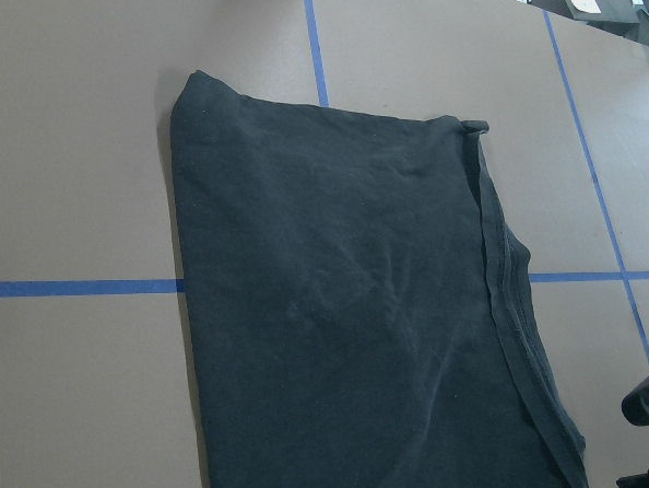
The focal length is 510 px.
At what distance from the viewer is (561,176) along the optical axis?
25.12 inches

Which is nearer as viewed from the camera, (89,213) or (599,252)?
(89,213)

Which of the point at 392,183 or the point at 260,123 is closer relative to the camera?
the point at 260,123

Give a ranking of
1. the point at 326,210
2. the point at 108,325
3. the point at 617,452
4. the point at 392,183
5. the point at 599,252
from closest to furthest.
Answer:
1. the point at 108,325
2. the point at 326,210
3. the point at 392,183
4. the point at 617,452
5. the point at 599,252

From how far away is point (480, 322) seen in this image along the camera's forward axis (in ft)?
1.594

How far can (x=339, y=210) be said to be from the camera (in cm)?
44.2

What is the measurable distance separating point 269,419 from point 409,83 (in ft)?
1.255

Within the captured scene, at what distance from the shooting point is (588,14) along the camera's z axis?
0.885 m

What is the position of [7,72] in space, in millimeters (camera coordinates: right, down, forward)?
(-227, -122, 357)

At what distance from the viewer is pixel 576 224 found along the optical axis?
620mm

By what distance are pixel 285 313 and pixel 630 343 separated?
44.6 cm

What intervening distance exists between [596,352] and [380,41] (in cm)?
41.6

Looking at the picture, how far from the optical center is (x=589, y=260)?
0.610m

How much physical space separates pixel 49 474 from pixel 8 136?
0.729 feet

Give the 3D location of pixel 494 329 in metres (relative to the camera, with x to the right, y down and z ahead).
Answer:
(0.163, 0.083, 0.492)

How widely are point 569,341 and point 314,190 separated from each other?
1.084 feet

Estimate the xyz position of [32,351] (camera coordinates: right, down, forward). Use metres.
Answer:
(-0.181, 0.067, 0.312)

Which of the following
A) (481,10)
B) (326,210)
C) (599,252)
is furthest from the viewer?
(481,10)

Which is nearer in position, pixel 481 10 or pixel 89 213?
pixel 89 213

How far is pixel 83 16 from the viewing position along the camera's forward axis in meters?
0.399

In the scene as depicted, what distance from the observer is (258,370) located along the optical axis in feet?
1.207

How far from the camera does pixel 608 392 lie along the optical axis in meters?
0.553

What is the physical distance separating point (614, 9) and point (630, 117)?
1.000 feet
